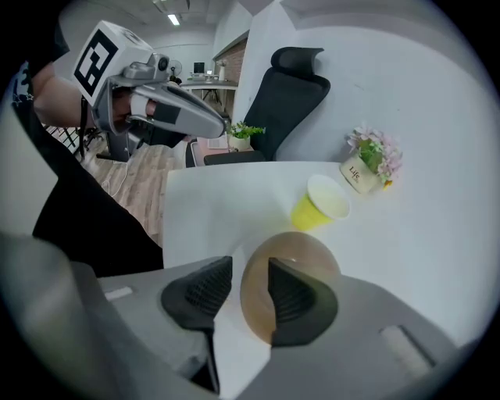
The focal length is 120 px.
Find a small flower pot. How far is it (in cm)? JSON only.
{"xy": [242, 144], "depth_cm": 65.4}
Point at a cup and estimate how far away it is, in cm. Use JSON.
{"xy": [325, 203], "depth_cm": 14.3}
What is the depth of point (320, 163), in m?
0.337
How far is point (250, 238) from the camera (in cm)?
15.8
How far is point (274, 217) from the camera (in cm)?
19.4
